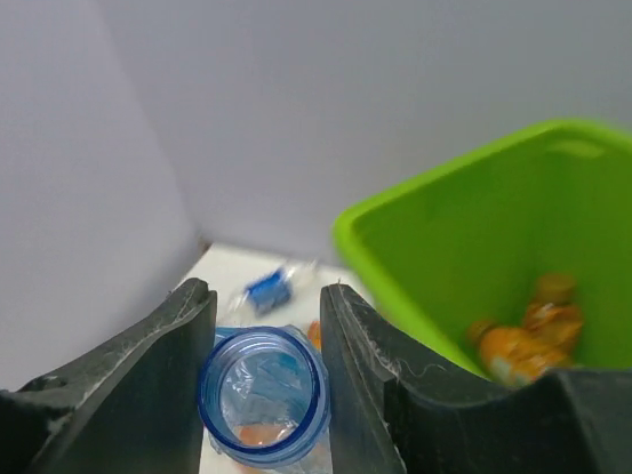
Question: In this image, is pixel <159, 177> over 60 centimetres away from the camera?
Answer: yes

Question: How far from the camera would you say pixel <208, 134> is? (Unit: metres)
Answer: 0.889 metres

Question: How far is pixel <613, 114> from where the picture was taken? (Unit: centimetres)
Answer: 58.1 centimetres

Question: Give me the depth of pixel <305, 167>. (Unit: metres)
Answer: 0.842 metres

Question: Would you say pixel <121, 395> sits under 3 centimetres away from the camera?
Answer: no

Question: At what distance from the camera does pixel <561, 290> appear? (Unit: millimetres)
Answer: 592 millimetres

